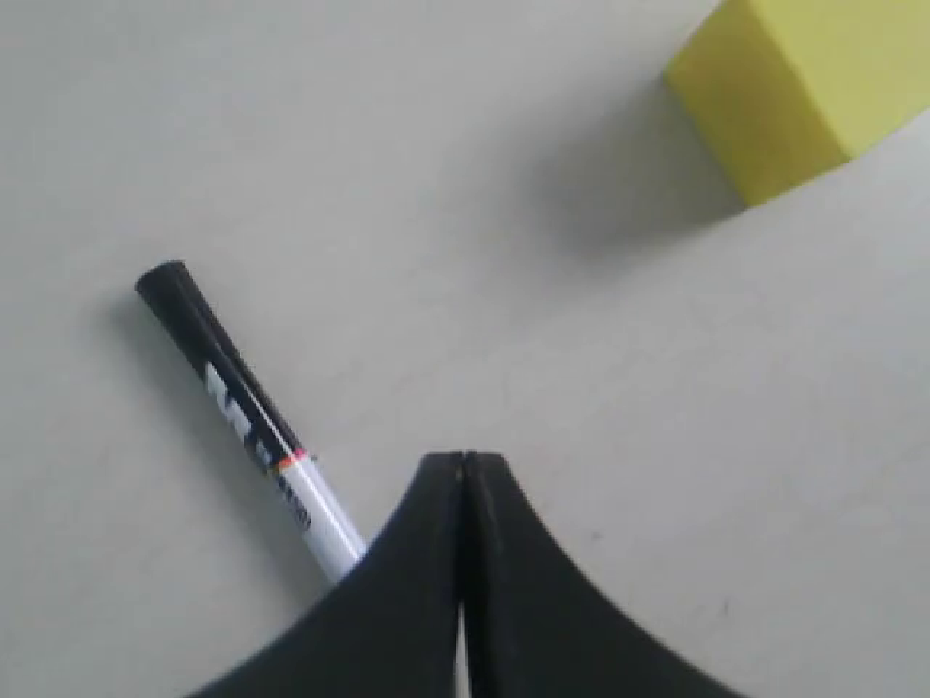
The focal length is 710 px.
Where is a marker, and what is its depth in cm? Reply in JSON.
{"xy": [249, 415], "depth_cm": 22.5}
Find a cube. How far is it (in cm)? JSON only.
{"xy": [807, 80], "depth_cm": 20.6}
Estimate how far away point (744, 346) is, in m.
0.26
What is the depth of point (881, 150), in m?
0.27
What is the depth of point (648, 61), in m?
0.26
